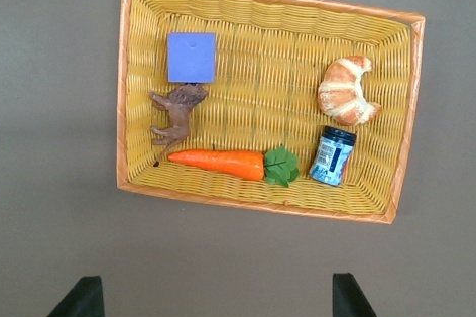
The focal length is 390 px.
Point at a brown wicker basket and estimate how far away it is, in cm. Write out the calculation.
Pixel: (277, 40)
Endpoints: (118, 84), (413, 119)
Span in pixels = √((413 - 118)² + (119 - 84)²) = 297 px
Actual span ≈ 39.7 cm
Depth = focal length · actual span / span in pixels = 390 · 39.7 / 297 = 52.1 cm
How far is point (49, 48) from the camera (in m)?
0.572
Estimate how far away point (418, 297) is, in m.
0.628
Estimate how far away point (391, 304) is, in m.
0.630
